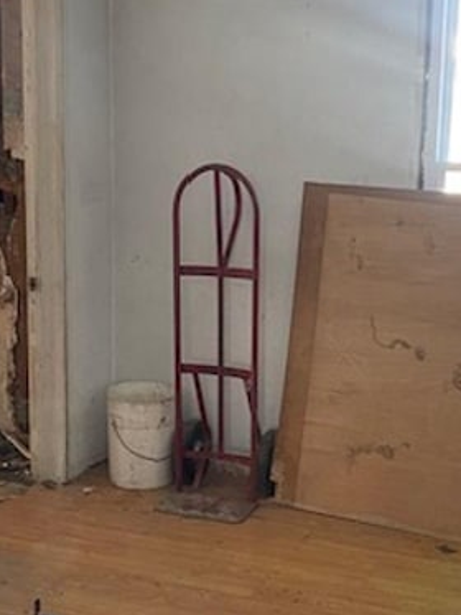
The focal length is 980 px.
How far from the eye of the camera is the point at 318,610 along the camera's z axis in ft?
10.1

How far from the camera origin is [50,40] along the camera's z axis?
148 inches

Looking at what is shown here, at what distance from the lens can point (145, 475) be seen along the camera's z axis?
407cm

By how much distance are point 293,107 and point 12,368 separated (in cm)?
177

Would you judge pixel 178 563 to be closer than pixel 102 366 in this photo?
Yes

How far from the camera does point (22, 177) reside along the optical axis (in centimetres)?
428

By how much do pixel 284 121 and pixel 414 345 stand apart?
1030 millimetres

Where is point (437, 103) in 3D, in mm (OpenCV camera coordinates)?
(772, -762, 3611)

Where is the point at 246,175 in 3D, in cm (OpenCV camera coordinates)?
(7, -54, 398)

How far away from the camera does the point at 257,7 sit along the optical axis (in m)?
3.85

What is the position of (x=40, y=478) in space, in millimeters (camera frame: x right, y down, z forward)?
(-792, 714, 4149)

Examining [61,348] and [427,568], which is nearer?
[427,568]

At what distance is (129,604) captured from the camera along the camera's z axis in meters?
3.12

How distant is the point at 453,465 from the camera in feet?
11.7

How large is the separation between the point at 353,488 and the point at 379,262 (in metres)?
0.87

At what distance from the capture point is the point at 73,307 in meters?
4.05

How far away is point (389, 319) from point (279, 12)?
4.18ft

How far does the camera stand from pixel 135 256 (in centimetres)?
424

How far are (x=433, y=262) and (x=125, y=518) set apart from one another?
152 centimetres

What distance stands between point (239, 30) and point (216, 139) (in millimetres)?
442

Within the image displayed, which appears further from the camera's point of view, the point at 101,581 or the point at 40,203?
the point at 40,203
